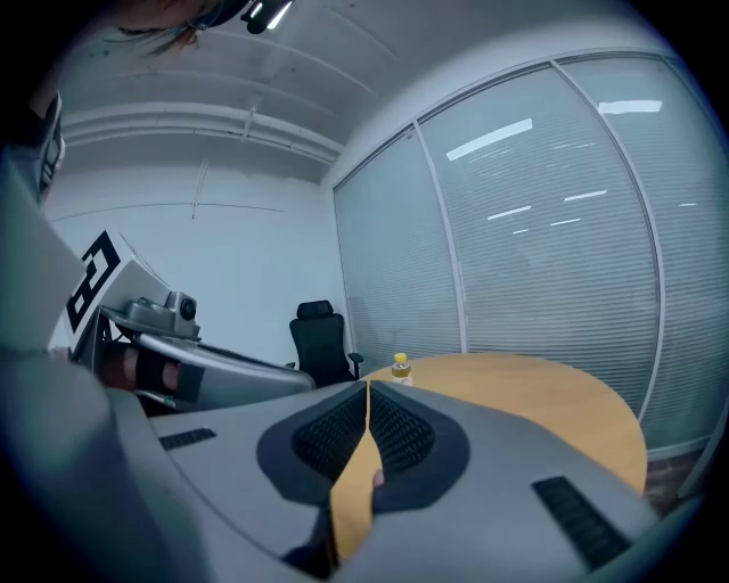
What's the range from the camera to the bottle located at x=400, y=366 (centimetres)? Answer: Roughly 56 centimeters.
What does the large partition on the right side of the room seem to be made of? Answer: It seems to be made of glass panels set in a light-coloured frame.
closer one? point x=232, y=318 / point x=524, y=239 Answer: Point x=524, y=239 is in front.
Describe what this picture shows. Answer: A fisheye view from a grey gripper with dark textured fingertips shows a room with a round table, a small bottle, a black office chair, another grey device with a black-and-white marker on the left, and a glass partition.
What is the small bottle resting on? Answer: The small bottle is on the round wooden-looking table.
